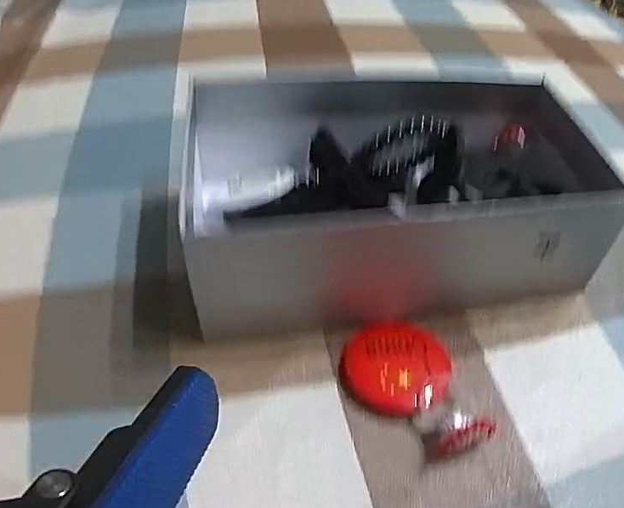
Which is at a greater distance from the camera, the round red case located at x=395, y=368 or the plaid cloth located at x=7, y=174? The plaid cloth
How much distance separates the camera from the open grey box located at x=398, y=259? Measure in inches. 7.4 inches
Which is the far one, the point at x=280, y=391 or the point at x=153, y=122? The point at x=153, y=122
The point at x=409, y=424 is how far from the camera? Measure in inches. 7.4 inches
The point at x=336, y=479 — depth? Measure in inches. 6.9 inches
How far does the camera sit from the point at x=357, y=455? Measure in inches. 7.1 inches
